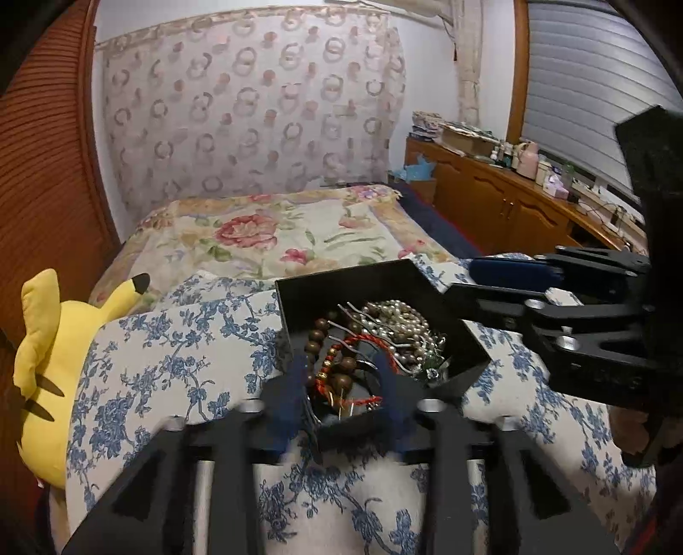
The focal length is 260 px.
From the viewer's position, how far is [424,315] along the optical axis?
9.17 inches

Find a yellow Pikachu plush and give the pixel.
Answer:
(47, 372)

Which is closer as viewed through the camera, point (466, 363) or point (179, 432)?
point (179, 432)

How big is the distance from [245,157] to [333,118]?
0.717m

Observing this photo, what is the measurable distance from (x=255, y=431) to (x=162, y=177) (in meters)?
2.117

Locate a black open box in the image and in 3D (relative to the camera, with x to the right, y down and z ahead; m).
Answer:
(354, 285), at (0.012, -0.004, 0.239)

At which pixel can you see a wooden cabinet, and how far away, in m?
[504, 200], 1.226 m

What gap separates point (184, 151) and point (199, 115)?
283mm

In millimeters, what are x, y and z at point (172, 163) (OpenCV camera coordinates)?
(-1231, -928, 1463)

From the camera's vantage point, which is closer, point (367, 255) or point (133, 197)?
point (367, 255)

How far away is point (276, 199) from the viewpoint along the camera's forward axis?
1217 millimetres

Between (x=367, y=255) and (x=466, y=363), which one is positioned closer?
(x=466, y=363)

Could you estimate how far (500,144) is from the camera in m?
1.394

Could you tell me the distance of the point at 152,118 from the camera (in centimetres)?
118.2

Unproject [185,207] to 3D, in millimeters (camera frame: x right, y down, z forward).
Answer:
(-753, -403, 1064)

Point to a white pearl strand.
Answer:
(401, 318)

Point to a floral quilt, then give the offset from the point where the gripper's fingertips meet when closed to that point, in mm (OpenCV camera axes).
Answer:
(273, 230), offset (-264, -271, 858)

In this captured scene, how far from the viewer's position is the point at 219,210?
1.118 meters

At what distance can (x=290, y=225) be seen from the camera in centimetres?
102.4

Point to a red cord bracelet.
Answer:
(354, 342)

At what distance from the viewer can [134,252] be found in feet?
2.538

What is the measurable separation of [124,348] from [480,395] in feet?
1.177

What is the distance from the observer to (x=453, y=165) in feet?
5.062
